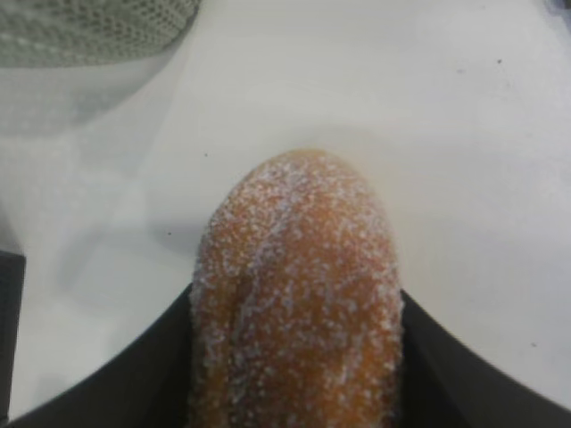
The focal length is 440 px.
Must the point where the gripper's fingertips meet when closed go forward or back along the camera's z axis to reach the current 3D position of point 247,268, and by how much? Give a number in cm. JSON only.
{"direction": "back", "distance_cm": 3.1}

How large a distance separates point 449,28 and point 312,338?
10.3 cm

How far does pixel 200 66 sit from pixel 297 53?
0.118 feet

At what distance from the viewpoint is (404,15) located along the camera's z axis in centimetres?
13.7

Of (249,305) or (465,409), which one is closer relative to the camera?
(465,409)

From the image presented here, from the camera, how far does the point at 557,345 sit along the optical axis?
12.5 cm

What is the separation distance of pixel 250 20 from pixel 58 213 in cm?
10.6

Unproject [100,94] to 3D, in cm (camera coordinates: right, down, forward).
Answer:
(-7.1, -4.0, 17.0)

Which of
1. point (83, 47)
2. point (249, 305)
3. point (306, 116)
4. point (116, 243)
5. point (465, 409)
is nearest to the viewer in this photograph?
point (465, 409)

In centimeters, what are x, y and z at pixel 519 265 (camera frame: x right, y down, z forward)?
(6.7, 1.9, 12.8)

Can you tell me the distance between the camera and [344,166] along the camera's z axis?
0.142 metres

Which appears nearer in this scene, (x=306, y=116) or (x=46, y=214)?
(x=306, y=116)

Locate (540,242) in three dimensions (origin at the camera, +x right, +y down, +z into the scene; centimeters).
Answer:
(7.2, 1.3, 12.6)

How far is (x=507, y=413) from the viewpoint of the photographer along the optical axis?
0.064m

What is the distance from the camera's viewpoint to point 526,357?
12.8 cm

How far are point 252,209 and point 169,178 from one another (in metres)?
0.072

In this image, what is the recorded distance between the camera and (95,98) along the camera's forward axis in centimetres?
17.0

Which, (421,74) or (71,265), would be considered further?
(71,265)

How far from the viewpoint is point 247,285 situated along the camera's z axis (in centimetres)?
8.8

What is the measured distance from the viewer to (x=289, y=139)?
0.148m

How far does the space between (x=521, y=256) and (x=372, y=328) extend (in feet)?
0.225

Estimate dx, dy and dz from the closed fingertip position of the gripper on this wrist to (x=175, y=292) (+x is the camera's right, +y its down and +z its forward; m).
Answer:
(-0.043, 0.002, 0.040)

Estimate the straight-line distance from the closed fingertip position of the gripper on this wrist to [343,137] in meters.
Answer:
0.059

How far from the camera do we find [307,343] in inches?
3.10

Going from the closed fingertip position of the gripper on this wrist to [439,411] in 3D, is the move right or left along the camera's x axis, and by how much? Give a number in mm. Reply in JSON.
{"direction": "right", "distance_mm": 23}

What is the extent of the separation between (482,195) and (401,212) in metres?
0.024

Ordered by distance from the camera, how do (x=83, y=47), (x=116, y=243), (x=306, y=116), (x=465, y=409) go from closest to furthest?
(x=465, y=409), (x=83, y=47), (x=306, y=116), (x=116, y=243)
